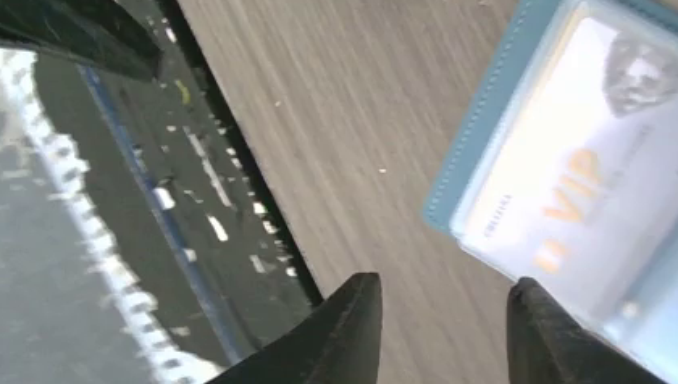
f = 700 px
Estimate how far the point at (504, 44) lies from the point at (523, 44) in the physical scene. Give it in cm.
Straight line: 0.7 centimetres.
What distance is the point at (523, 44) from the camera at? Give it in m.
Somewhere near 0.212 metres.
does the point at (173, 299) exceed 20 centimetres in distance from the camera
yes
